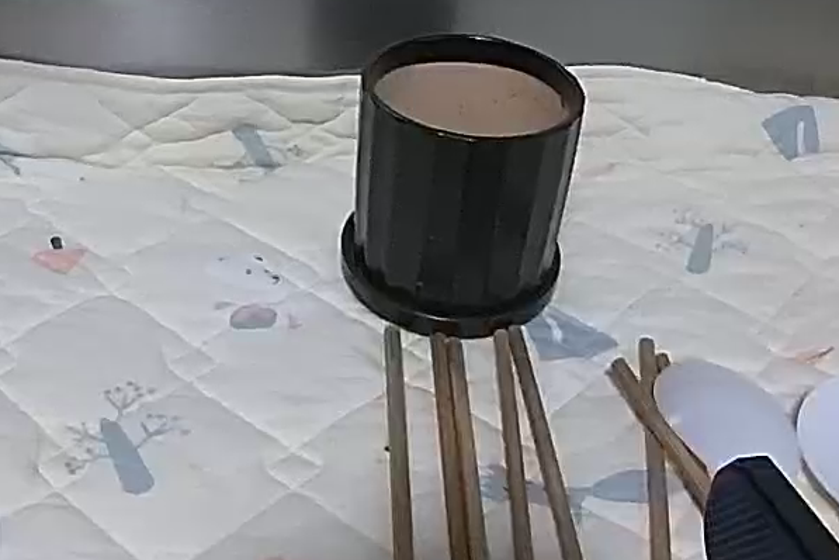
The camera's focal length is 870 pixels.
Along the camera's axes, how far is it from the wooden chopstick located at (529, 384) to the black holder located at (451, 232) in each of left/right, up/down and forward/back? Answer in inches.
left: 1.4 inches, up: 2.7 inches, back: 0.1 inches
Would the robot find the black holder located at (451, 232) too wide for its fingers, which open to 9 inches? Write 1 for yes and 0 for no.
0
